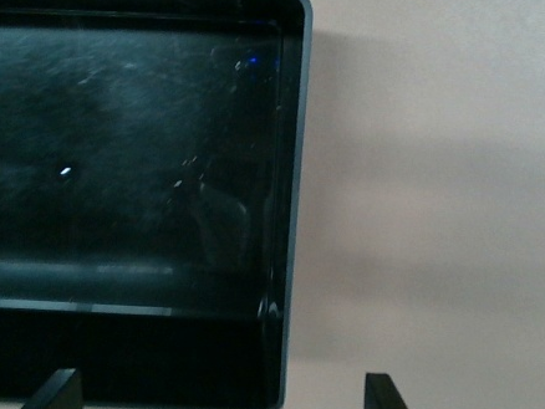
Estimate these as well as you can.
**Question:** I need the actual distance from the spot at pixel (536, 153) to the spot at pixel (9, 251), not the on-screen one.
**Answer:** 39.6 cm

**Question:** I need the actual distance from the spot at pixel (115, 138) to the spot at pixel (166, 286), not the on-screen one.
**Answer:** 12.0 cm

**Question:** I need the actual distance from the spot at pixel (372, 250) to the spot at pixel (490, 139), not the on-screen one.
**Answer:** 11.4 cm

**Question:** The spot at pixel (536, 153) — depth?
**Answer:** 34.5 cm

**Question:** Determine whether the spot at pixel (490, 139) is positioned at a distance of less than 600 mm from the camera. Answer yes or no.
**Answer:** Yes

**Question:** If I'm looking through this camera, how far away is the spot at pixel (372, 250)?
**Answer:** 36.6 cm

